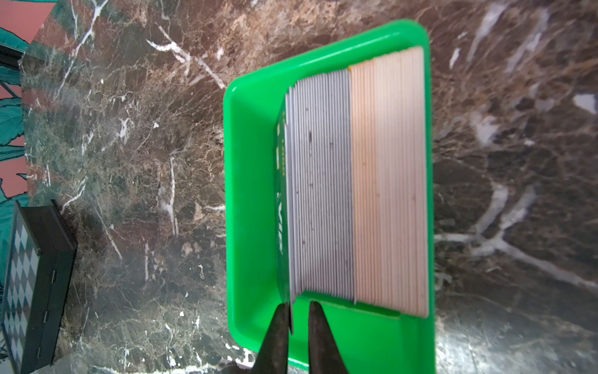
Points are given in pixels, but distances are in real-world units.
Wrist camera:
Q1. Distance from the point at (262, 130) to the point at (180, 84)?
A1. 12.6cm

Q2. Determine whether the point at (262, 130) is positioned farther from the camera than the point at (469, 122). Write 1 for yes and 0 for no.
A2. 1

Q3. Estimate depth: the point at (180, 84).
A3. 19.4cm

Q4. What's the range from the camera to the point at (463, 263)?
A4. 9.9cm

Q5. Range to the point at (127, 65)?
A5. 23.7cm

Q6. For this image, determine the depth of the point at (323, 54).
A6. 8.7cm

Q7. I'm wondering how far the point at (463, 263) is from the point at (469, 122).
A7. 6.2cm

Q8. What's the depth of the point at (505, 164) in this frame?
A8. 9.2cm

